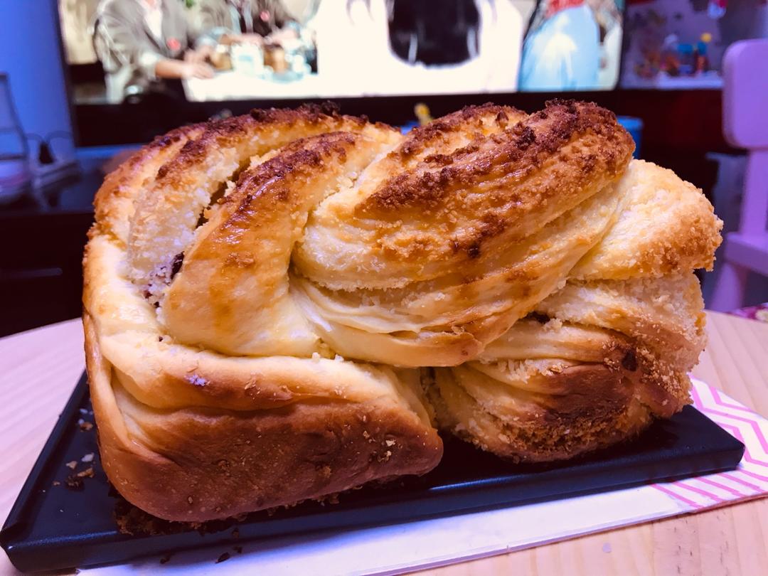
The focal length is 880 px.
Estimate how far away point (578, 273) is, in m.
0.282
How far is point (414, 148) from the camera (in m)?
0.283
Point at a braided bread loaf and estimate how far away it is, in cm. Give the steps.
Position in the image: (383, 299)
Edge pixels: (88, 341), (710, 253)
Span in the image = √((710 - 88)² + (341 - 253)²) = 628 px
True span ≈ 19.5 cm
Distance = focal length · true span / span in the image = 880 · 19.5 / 628 = 27.3 cm
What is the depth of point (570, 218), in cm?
27.7
